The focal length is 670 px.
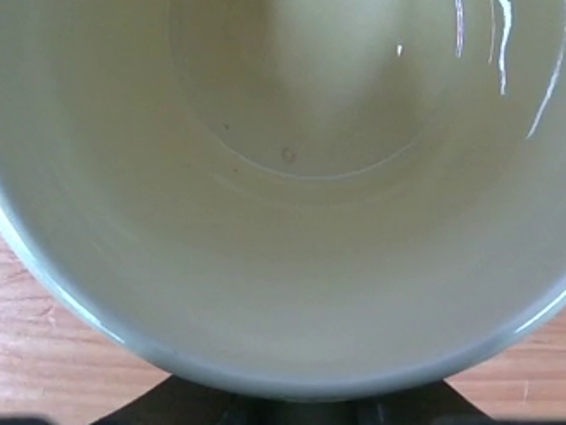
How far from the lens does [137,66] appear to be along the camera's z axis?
0.406 ft

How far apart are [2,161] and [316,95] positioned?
88 mm

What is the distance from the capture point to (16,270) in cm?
18.7

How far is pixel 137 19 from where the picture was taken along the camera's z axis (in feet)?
0.41

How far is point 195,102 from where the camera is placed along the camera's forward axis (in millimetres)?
146

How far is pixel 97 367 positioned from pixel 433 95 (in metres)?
0.12

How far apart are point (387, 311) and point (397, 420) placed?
2.0 cm

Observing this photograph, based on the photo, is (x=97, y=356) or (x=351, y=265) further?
(x=97, y=356)

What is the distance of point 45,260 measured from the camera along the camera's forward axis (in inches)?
3.07

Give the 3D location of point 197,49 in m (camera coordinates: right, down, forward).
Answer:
(-0.018, -0.035, 0.146)

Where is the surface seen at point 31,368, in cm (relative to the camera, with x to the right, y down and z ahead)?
(-7.0, 4.4, 19.4)

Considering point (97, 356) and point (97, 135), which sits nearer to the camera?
point (97, 135)

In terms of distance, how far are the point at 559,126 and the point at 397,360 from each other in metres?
0.04

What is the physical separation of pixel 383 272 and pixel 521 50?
0.05 meters

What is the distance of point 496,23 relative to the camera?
0.418 feet

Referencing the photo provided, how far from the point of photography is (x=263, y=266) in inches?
4.27

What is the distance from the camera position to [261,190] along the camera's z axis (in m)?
0.14

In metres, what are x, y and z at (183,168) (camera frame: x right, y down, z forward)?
(-0.018, -0.008, 0.126)

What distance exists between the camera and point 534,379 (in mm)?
202

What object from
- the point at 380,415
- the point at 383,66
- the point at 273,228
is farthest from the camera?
the point at 383,66

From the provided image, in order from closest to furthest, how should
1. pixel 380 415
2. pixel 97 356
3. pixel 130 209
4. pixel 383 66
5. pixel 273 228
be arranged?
1. pixel 380 415
2. pixel 130 209
3. pixel 273 228
4. pixel 383 66
5. pixel 97 356

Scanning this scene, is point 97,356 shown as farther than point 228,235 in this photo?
Yes

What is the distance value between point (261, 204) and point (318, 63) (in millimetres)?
40
